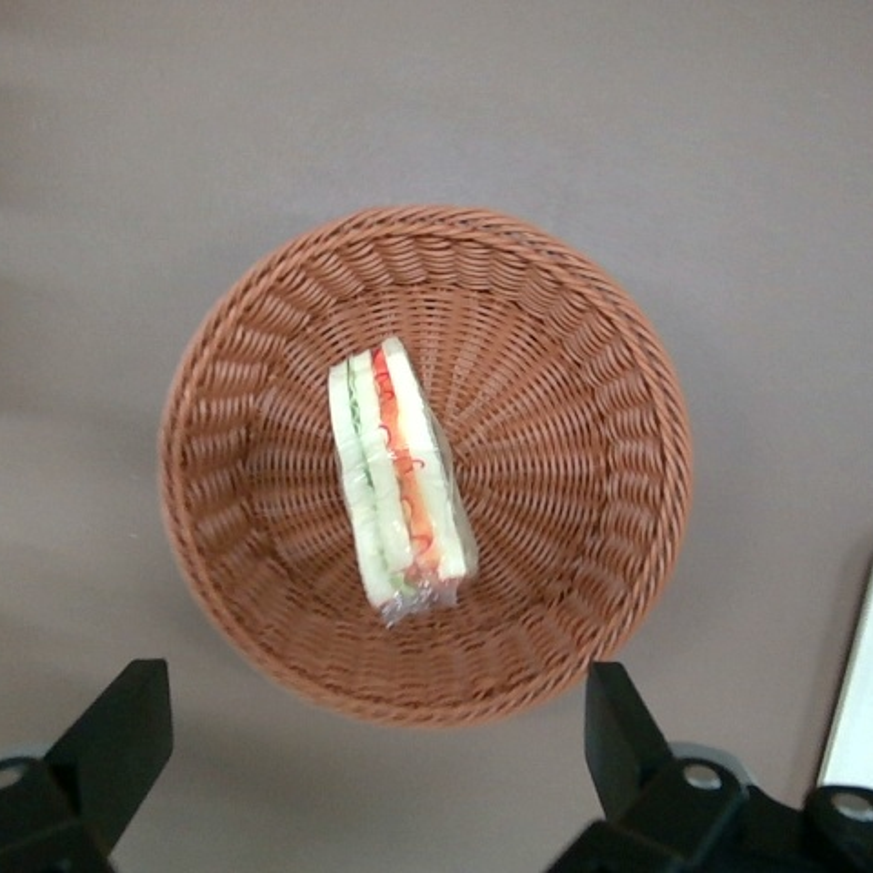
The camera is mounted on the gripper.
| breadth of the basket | 28.9 cm. |
